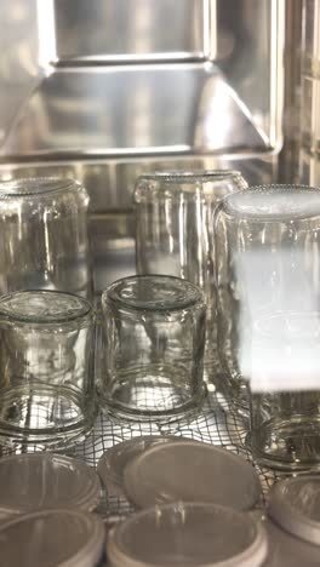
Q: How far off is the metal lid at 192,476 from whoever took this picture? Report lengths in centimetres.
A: around 74.9 centimetres
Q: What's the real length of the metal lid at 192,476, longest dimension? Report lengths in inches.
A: around 2.9 inches
